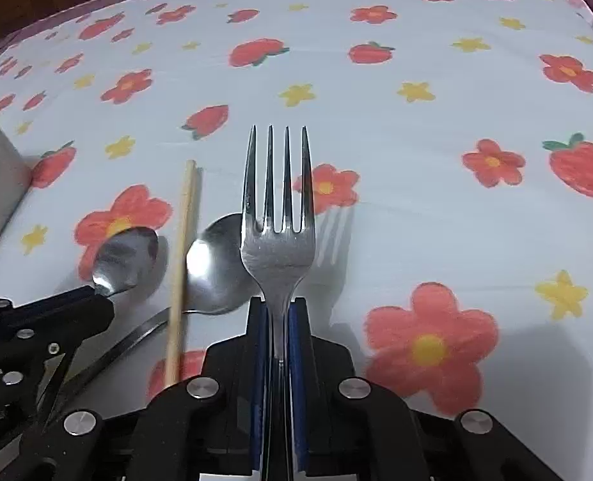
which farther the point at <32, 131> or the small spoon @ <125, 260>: point at <32, 131>
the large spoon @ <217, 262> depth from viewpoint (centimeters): 17.3
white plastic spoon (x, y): Not in the image.
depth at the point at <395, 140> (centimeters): 21.7
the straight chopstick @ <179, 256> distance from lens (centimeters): 19.4
